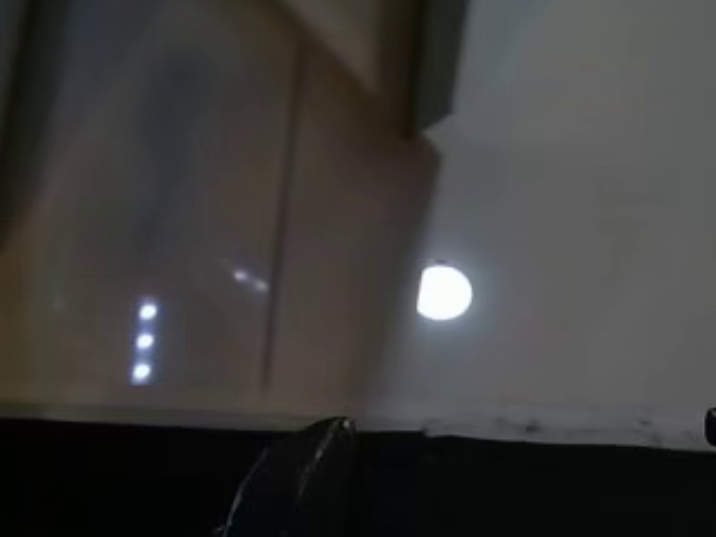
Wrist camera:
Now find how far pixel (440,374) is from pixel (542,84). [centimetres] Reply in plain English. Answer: The distance from pixel (542,84) to pixel (440,374) is 29.2 centimetres.
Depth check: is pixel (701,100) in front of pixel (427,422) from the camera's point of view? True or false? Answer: False.
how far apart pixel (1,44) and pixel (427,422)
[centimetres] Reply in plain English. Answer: Taking depth into account, pixel (1,44) and pixel (427,422) are 44.2 centimetres apart.
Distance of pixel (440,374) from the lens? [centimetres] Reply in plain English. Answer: In camera coordinates, pixel (440,374) has a depth of 69.2 centimetres.
